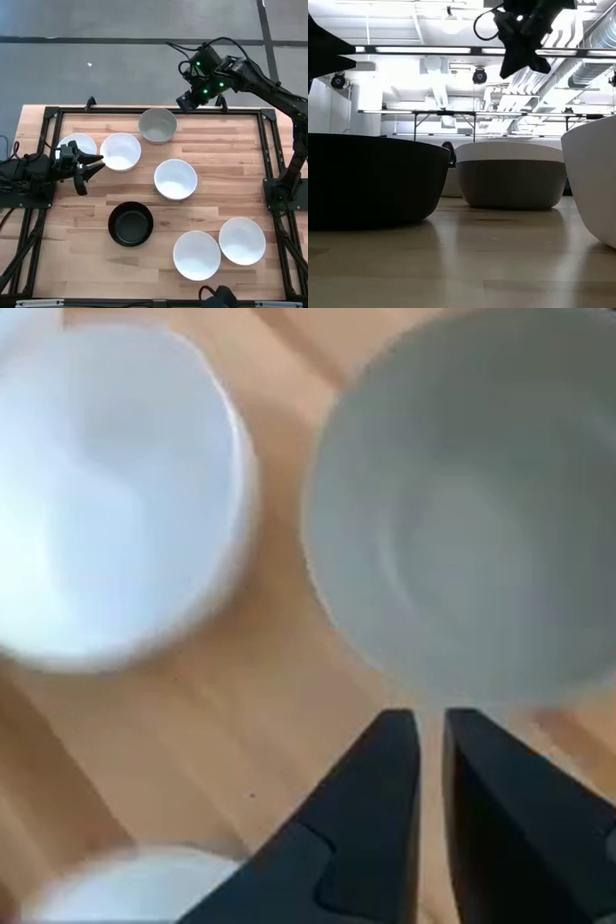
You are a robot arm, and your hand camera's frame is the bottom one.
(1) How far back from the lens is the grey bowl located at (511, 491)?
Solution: 38.2 cm.
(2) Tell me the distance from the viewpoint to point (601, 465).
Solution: 36.8 cm.
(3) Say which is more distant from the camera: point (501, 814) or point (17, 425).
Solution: Point (17, 425).
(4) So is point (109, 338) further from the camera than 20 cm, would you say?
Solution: Yes.
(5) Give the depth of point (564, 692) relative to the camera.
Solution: 34.7 cm.
